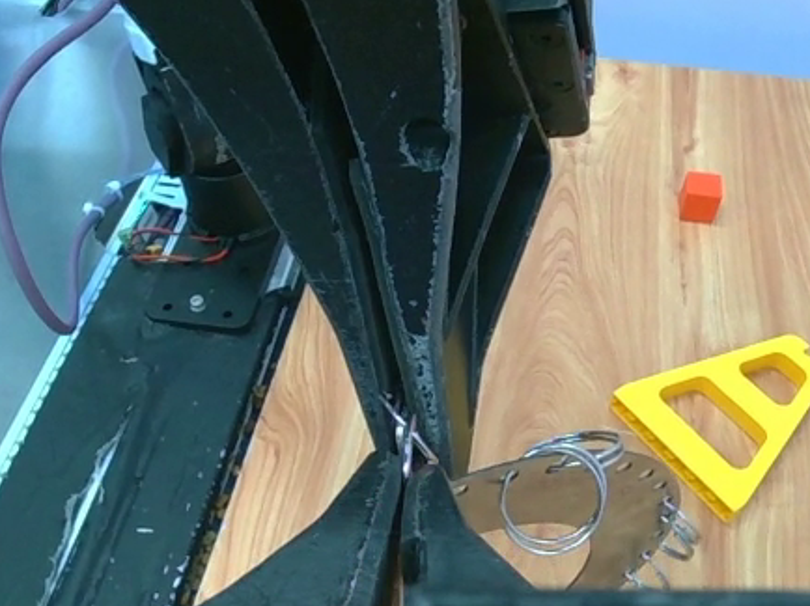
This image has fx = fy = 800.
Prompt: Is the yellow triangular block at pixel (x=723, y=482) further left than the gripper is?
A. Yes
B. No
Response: B.

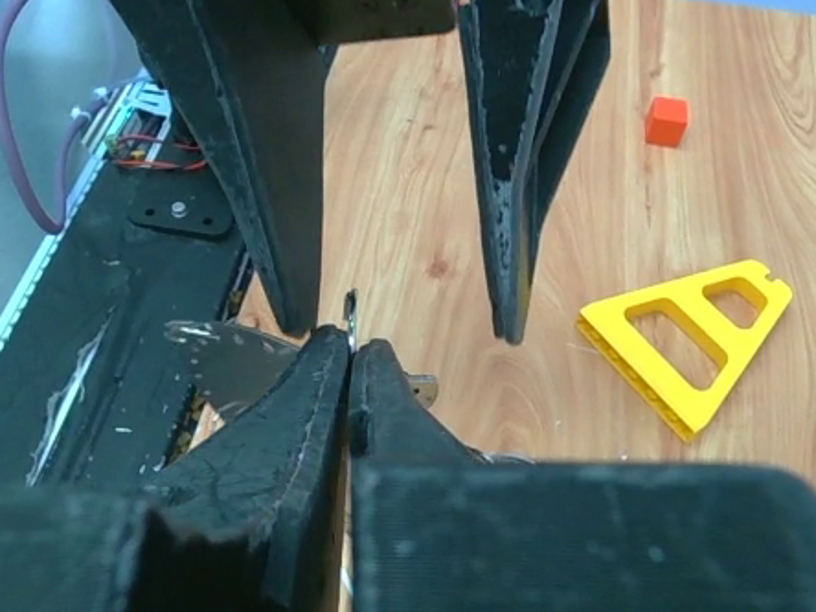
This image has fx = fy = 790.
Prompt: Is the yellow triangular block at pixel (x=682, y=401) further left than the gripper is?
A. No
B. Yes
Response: A.

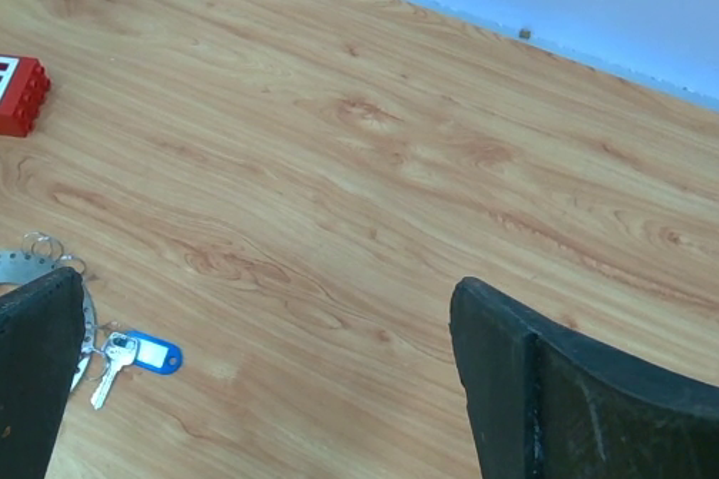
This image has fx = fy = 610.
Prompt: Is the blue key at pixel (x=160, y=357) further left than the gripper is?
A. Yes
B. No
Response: A.

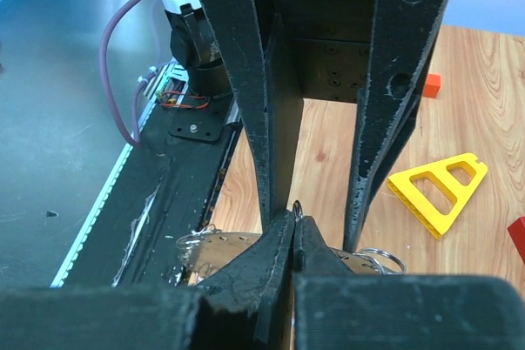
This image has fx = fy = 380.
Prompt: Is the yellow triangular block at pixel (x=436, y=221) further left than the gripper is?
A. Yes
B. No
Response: B.

